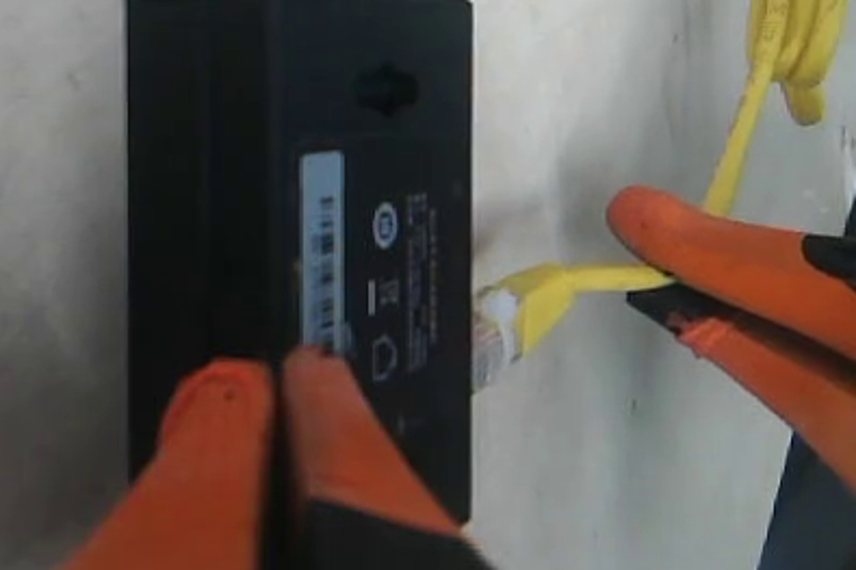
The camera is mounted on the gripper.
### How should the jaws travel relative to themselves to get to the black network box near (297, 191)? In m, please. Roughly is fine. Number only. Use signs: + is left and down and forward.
[+0.00, -0.02, +0.01]

